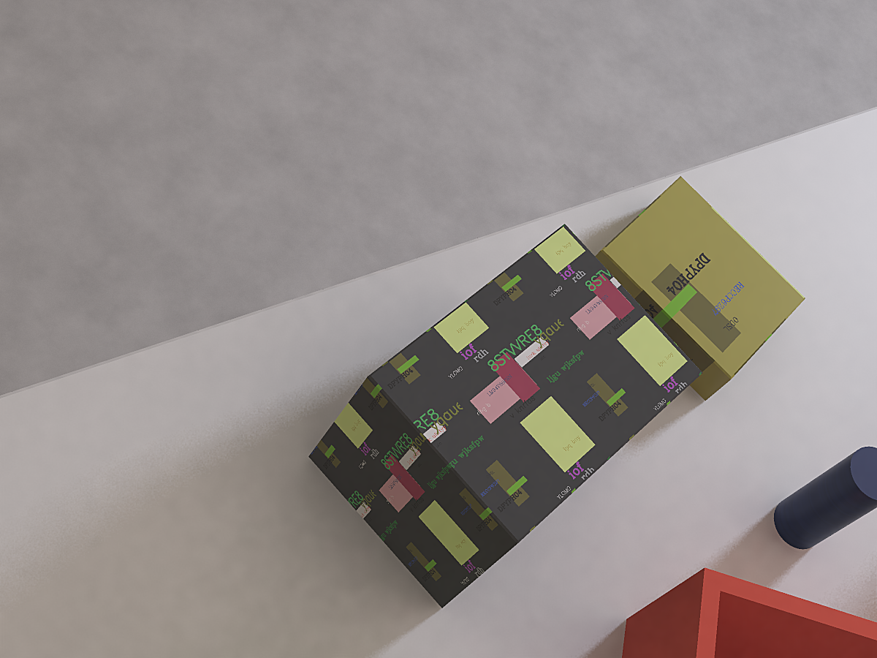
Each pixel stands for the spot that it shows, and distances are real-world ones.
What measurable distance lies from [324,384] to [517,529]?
14.1 cm

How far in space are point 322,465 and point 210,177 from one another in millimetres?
992

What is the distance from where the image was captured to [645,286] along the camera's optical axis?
79.6cm

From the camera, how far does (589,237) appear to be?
0.83 meters

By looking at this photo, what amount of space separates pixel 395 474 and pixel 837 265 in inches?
12.85

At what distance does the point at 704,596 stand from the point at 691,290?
0.18m

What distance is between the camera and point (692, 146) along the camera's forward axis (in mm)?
1918

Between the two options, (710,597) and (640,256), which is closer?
(710,597)

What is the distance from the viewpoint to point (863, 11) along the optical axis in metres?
2.13

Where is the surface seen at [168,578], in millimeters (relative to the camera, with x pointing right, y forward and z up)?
(-112, 677, -104)

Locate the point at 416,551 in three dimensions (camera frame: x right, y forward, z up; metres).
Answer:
(-0.009, 0.701, -0.096)

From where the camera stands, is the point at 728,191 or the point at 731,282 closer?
the point at 731,282

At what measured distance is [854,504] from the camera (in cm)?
74.4

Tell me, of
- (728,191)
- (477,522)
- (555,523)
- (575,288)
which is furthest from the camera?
(728,191)

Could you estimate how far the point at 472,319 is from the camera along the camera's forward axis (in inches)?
26.73

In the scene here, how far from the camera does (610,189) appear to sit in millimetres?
1845

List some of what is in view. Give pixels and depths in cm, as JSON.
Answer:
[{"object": "cylinder", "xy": [829, 501], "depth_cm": 75.4}]

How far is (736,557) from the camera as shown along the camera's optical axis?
77.8 centimetres
